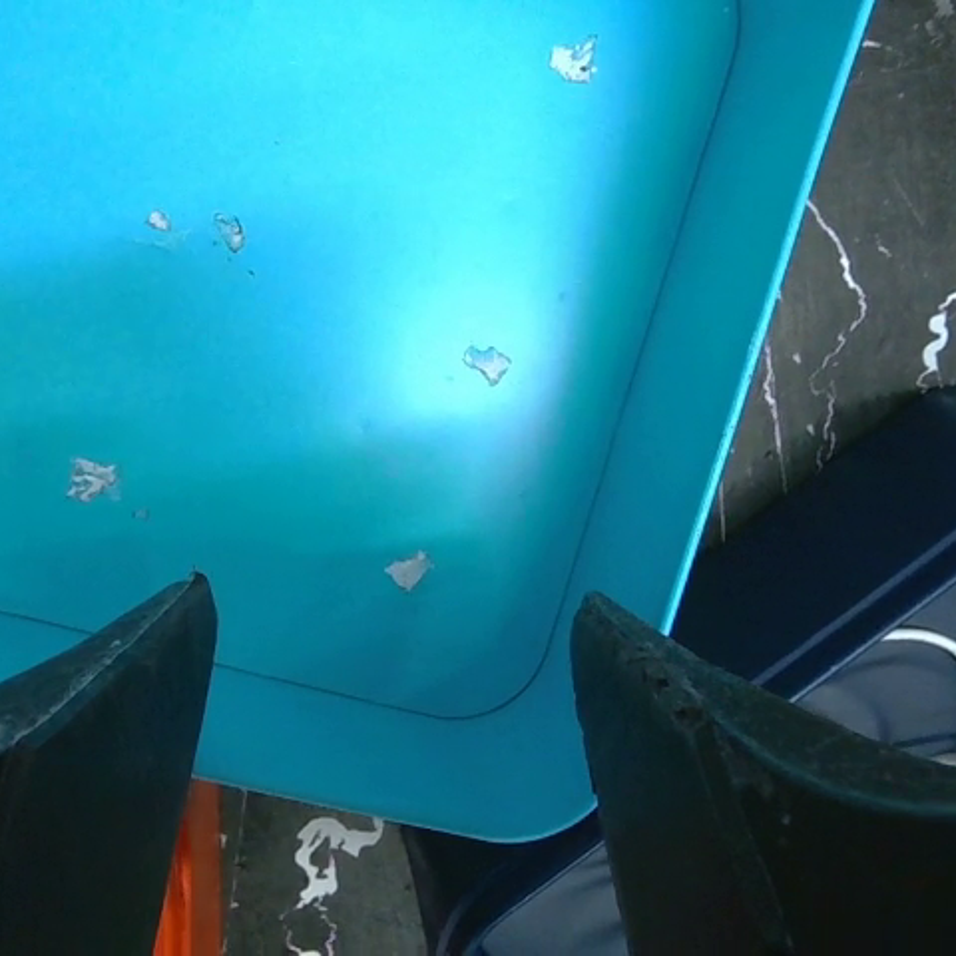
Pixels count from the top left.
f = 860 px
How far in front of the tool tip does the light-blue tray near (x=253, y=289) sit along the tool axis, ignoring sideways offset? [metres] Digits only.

0.068

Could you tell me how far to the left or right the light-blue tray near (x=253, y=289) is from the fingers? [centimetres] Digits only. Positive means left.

+2.9

